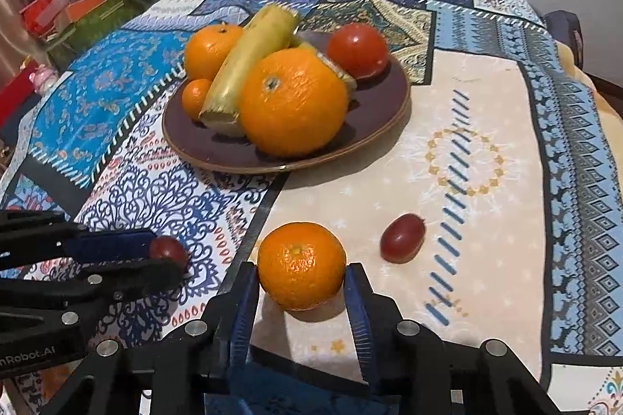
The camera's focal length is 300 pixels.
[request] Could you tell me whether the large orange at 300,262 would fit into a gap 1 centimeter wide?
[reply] No
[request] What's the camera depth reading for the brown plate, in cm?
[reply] 19.7 centimeters
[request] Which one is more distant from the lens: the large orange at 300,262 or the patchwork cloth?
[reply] The patchwork cloth
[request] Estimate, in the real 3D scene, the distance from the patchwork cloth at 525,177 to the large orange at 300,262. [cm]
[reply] 15.7 centimeters
